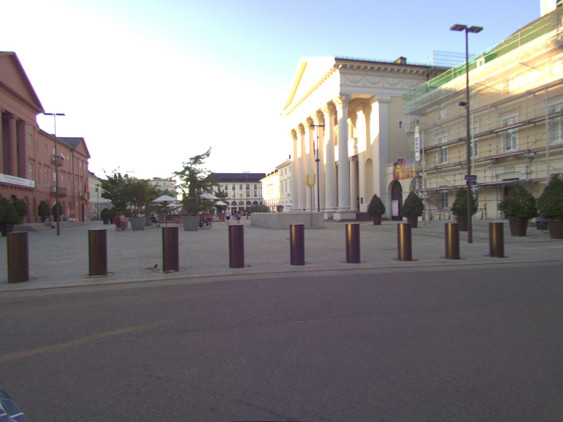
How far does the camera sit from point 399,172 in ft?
136

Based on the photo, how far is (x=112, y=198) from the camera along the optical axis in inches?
1344

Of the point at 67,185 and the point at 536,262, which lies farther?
the point at 67,185

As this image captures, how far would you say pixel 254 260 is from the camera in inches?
385

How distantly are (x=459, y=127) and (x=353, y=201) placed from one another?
22364 millimetres

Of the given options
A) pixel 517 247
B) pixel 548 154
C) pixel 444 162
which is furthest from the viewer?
pixel 444 162

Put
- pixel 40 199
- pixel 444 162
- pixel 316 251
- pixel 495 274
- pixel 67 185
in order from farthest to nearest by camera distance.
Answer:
pixel 67 185 > pixel 40 199 > pixel 444 162 > pixel 316 251 > pixel 495 274

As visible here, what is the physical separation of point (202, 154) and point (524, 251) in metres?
20.6

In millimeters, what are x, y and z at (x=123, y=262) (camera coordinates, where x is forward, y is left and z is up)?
(9909, 4536, -1428)

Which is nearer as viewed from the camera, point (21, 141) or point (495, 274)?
point (495, 274)

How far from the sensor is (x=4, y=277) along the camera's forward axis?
785cm

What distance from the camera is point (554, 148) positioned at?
23.7 meters

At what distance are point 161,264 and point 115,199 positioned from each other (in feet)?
96.5

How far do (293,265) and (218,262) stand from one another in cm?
219

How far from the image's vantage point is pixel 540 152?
82.5 feet

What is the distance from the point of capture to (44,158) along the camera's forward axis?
5471cm

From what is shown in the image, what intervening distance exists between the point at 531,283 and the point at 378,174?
126 feet

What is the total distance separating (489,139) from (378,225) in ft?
37.3

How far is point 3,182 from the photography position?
3940 cm

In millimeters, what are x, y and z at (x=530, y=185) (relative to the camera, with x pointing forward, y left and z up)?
(25855, -17750, 1799)

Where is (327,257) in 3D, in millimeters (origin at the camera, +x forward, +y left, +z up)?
(10305, -1332, -1318)

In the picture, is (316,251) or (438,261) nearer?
(438,261)

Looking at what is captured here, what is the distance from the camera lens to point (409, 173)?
3972cm
